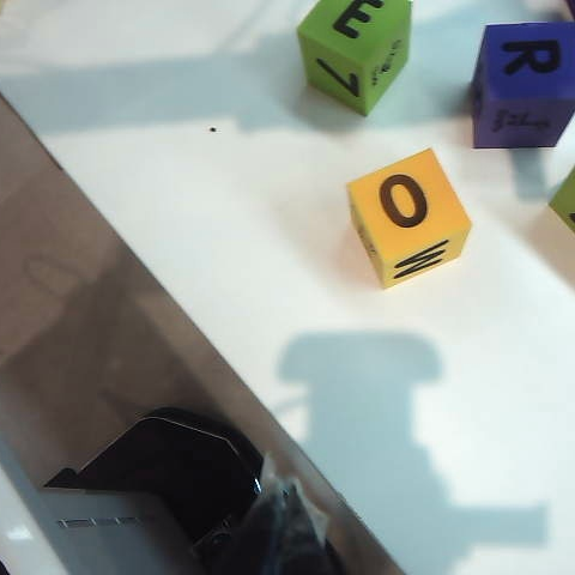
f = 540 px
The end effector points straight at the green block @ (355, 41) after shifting 1.5 centimeters right and 3.8 centimeters up.
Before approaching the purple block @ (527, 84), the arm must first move 10.7 centimeters right and 2.1 centimeters up.
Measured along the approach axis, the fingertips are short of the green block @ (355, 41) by 27.6 centimeters.
